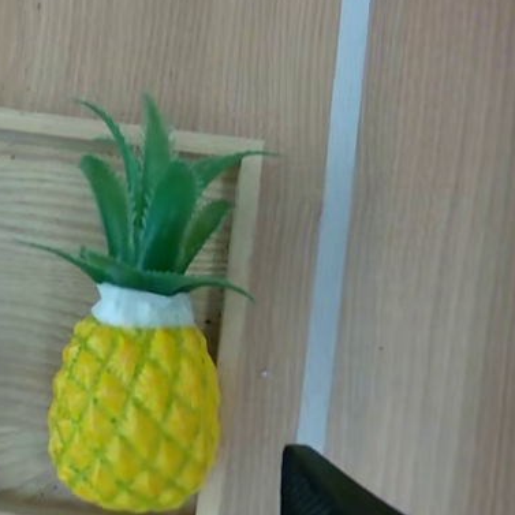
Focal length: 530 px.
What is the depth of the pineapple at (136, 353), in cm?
15.9
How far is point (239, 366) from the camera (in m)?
0.219
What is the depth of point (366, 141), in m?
0.219
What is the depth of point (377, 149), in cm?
21.9
